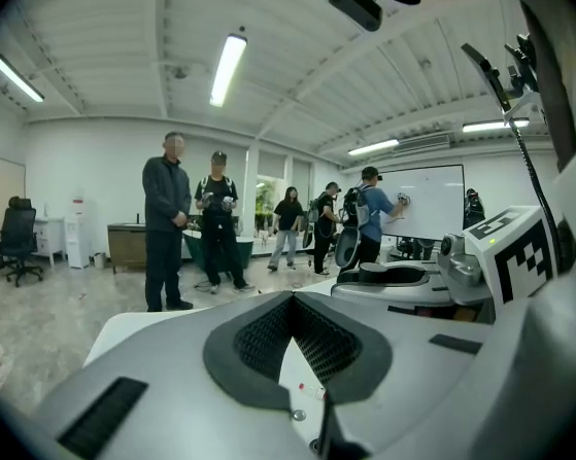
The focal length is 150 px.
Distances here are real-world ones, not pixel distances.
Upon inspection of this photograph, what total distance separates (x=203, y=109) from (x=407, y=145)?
13.497 ft

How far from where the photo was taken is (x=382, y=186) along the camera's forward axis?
6.150ft

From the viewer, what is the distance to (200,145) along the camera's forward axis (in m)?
2.578

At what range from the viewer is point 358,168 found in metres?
3.856

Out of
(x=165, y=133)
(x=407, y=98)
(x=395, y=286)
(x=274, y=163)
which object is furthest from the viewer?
(x=274, y=163)

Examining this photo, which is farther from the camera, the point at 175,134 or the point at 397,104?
the point at 397,104

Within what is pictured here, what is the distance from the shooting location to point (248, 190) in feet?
10.349

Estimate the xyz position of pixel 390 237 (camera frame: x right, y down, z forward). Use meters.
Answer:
(2.429, 0.209, 3.324)

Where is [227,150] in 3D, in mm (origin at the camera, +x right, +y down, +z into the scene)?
(-1285, -1644, 2888)

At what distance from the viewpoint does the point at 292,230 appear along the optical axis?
9.200 ft

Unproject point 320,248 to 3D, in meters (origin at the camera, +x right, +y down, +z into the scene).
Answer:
(0.541, 0.310, 2.526)

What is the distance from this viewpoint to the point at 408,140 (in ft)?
7.753

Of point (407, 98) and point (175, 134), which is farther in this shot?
point (407, 98)

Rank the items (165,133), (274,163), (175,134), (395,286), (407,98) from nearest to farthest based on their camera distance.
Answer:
(395,286)
(175,134)
(407,98)
(165,133)
(274,163)

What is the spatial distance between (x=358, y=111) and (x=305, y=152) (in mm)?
1843

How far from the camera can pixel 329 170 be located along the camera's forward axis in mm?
4201

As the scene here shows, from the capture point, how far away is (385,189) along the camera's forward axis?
72.65 inches

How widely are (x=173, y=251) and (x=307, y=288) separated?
3.798ft

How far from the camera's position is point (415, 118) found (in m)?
1.677

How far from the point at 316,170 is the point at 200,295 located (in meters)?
3.813

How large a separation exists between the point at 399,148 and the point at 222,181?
3.628 m

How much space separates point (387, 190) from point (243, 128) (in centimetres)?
282.6

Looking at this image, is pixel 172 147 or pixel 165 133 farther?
pixel 165 133
